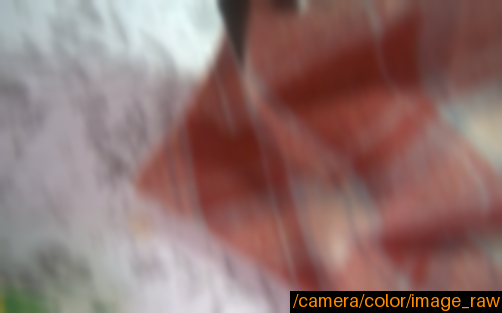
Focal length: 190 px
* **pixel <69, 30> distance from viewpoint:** 12 centimeters
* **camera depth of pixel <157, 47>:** 13 centimeters
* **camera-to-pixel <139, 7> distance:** 13 centimeters
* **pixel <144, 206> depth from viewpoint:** 12 centimeters
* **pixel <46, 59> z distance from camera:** 12 centimeters
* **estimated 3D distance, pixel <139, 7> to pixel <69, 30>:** 4 centimeters
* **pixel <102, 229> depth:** 11 centimeters
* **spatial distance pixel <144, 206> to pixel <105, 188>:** 2 centimeters
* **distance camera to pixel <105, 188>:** 12 centimeters
